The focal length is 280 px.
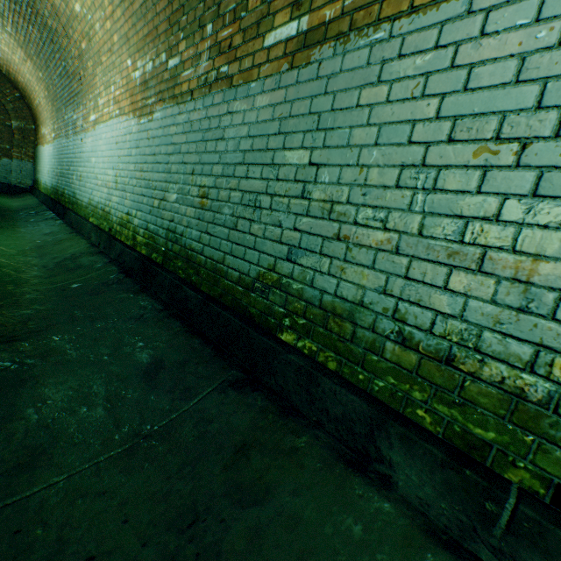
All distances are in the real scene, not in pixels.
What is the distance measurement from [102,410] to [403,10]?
241 cm

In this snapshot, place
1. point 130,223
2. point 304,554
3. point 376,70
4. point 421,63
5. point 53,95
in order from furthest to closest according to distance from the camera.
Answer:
point 53,95 > point 130,223 > point 376,70 > point 421,63 > point 304,554

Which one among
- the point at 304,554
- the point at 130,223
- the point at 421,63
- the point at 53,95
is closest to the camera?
the point at 304,554

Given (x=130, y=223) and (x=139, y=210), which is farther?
(x=130, y=223)

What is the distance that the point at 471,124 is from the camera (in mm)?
1049

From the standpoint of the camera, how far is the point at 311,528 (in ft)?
3.24

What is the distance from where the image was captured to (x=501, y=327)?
970 millimetres

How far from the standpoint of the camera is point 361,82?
137 centimetres

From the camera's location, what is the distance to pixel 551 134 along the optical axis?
2.94 feet

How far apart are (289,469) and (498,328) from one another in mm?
965

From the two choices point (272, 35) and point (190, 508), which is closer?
point (190, 508)

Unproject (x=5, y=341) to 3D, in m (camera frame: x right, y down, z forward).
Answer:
(-1.93, 0.43, 1.97)

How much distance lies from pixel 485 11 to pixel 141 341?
2.47 meters

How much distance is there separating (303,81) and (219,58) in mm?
1057

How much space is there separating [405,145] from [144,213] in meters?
2.97

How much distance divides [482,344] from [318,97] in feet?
4.74

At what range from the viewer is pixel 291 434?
1.28m

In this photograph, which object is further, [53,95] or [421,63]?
[53,95]

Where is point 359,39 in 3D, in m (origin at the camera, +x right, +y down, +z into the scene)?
(0.39, -1.18, 1.38)

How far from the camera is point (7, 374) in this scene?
1660 millimetres

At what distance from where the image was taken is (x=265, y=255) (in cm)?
181

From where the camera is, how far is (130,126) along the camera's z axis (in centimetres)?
369

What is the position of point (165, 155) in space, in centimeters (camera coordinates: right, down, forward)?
(-120, -130, 292)
